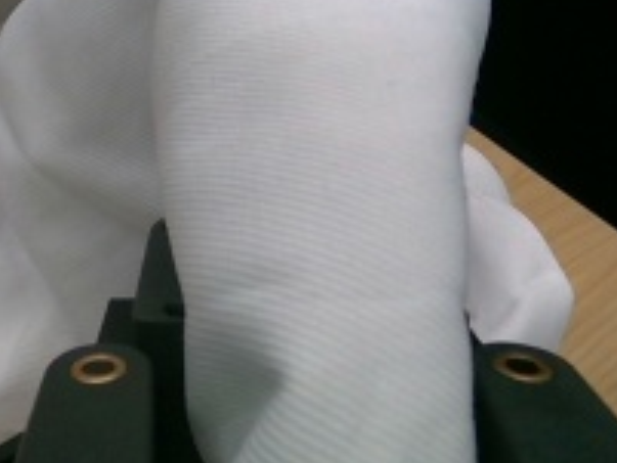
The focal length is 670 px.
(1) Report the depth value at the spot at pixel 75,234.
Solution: approx. 3.9 in
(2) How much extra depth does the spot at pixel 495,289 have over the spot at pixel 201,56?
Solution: approx. 2.0 in
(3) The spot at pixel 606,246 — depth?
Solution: approx. 16.9 in
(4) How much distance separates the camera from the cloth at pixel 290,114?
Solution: approx. 2.7 in
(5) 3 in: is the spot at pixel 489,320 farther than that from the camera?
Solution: yes
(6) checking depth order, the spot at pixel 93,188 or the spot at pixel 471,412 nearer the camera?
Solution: the spot at pixel 471,412
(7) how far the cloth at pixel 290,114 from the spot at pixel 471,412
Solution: approx. 1.4 in
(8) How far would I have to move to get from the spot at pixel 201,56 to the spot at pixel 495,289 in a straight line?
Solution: approx. 2.8 in
